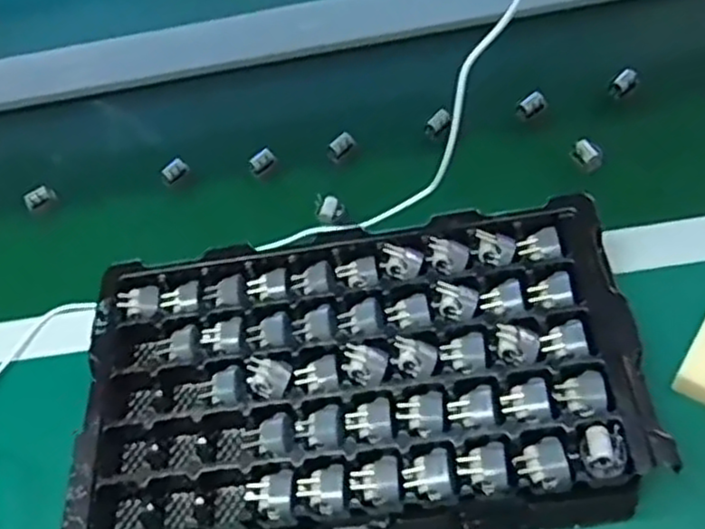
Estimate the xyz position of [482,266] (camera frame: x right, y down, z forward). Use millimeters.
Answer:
(90, 2, 493)

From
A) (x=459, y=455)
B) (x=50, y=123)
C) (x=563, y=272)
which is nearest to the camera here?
(x=459, y=455)

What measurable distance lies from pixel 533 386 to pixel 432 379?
6.2 centimetres

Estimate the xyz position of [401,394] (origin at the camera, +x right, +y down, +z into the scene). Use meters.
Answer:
(0.031, 0.082, 0.449)

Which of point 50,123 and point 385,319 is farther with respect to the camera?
point 50,123

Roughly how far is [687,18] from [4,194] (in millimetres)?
1274

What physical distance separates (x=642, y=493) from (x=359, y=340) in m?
0.213

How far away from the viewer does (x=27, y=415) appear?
1.858 feet

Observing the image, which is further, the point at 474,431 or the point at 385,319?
the point at 385,319

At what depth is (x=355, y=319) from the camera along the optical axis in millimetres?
491

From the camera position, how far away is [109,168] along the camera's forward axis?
1487mm

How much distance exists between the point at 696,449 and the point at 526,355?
14.0cm

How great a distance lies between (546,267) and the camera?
48.3 cm

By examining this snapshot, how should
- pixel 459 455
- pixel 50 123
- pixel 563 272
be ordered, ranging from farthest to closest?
pixel 50 123 → pixel 563 272 → pixel 459 455

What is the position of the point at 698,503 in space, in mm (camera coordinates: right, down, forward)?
(227, 157, 466)

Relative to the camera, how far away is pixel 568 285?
47.1 centimetres

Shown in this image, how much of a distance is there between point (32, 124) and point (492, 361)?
1225 mm

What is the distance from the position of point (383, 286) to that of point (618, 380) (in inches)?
6.42

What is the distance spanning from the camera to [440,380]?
0.447m

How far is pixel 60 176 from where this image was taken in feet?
4.832

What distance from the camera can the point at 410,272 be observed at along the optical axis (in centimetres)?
49.7

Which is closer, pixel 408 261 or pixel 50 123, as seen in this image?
pixel 408 261

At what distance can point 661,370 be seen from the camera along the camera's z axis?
0.495 m
